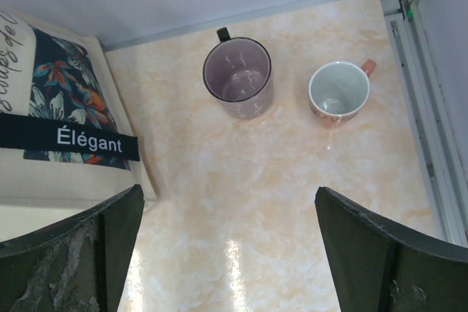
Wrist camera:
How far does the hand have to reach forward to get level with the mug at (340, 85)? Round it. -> Roughly 0.23m.
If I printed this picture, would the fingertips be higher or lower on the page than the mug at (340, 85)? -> Lower.
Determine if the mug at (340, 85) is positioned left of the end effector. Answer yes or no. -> No.
